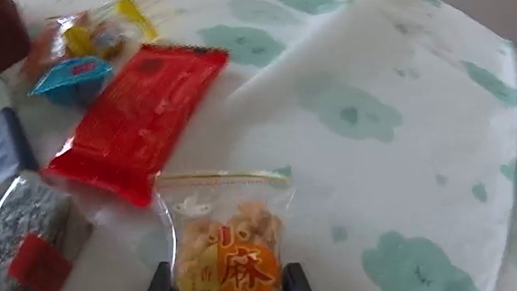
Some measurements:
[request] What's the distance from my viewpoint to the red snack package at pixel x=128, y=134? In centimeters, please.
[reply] approximately 15.0 cm
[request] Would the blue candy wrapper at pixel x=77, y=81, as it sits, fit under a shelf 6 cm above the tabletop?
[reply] yes
